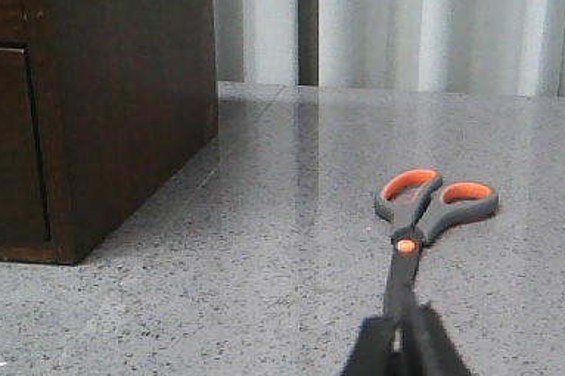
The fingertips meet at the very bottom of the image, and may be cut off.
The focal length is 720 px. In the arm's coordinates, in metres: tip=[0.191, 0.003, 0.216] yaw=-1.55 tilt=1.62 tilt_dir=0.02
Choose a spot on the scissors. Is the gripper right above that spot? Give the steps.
Scissors: pixel (425, 210)
Where the gripper would land: below the image
Error right in the image ≈ 0.017 m
Error up in the image ≈ 0.331 m
Image right, in the arm's axes = (cos(yaw), sin(yaw)) = (cos(-1.55), sin(-1.55)) = (0.021, -1.000)
Image up, in the arm's axes = (-sin(yaw), cos(yaw)) = (1.000, 0.021)
Move = error right * image right + error up * image up = 0.017 * (0.021, -1.000) + 0.331 * (1.000, 0.021) = (0.331, -0.010) m
Goal = tip + move = (0.191, 0.003) + (0.331, -0.010) = (0.522, -0.007) m
Distance to move = sqrt(0.331^2 + (-0.010)^2) = 0.331 m
Lined up (within 0.02 m)? 0.331 >= 0.02, so no
